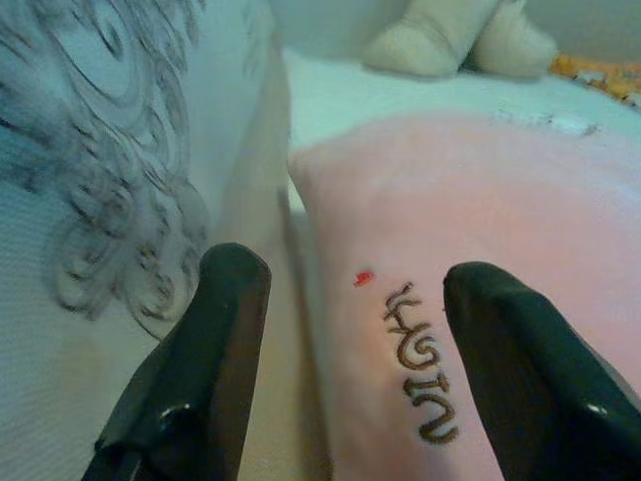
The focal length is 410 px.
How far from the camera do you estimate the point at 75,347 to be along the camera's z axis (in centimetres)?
12.0

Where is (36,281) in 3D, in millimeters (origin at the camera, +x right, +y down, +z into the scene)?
(-73, 11, 106)

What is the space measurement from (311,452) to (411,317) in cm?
11.9

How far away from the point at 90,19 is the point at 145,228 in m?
0.074

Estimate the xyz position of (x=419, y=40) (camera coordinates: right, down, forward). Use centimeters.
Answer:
(23.2, -46.9, 96.4)

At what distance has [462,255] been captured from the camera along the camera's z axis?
17.4cm

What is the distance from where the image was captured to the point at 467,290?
92 millimetres

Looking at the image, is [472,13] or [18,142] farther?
[472,13]

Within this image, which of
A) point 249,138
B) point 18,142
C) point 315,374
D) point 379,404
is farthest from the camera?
point 249,138

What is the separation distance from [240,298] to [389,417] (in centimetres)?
7.9

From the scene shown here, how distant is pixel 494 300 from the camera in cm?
8.0

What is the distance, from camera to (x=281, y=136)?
570 millimetres

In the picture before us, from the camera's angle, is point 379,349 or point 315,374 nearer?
point 379,349

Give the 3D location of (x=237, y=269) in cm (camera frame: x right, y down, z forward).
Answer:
(-1.7, 0.6, 8.6)

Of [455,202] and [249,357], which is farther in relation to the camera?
[455,202]

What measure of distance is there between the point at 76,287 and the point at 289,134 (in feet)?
1.718

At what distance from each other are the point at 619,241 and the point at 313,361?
0.596ft

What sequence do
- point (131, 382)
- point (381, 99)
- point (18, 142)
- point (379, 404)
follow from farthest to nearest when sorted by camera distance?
point (381, 99) → point (379, 404) → point (18, 142) → point (131, 382)

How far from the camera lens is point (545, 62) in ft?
3.297

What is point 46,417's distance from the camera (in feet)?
0.348

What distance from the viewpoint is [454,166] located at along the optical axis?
22.3 cm

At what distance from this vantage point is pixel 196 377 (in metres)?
0.060
